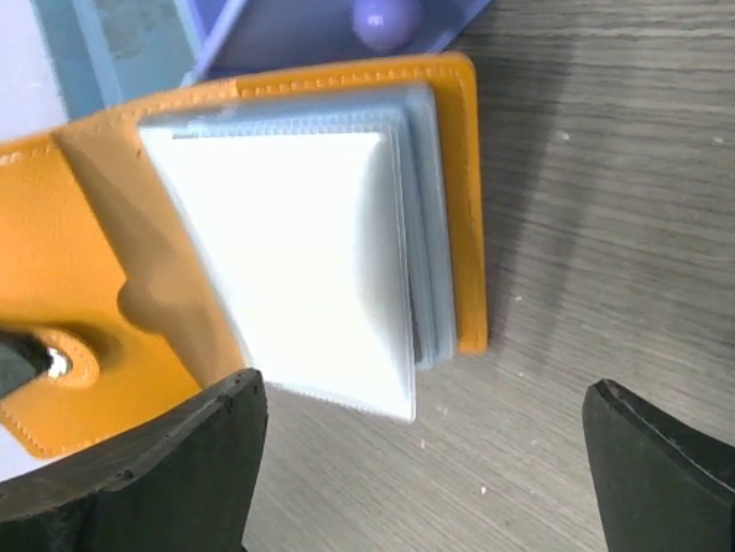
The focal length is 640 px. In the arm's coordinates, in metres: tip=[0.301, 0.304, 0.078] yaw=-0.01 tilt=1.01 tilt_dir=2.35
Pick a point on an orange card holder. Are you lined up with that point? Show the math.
Orange card holder: at (21, 235)
Going straight down, the gripper lands at: (583, 340)
Offset right in the picture ≈ -0.073 m
Offset up in the picture ≈ 0.034 m
Picture right, in the arm's axes = (cos(yaw), sin(yaw)) = (cos(-0.01), sin(-0.01)) = (1.000, -0.010)
Picture up, in the arm's axes = (-sin(yaw), cos(yaw)) = (0.010, 1.000)
Move = offset right × picture right + offset up × picture up = -0.073 × (1.000, -0.010) + 0.034 × (0.010, 1.000) = (-0.073, 0.035) m
Goal = tip + move = (0.301, 0.304) + (-0.073, 0.035) = (0.228, 0.339) m
Length of the move = √((-0.073)² + 0.035²) = 0.081 m
Lined up (within 0.02 m)? 0.081 ≥ 0.02, so no
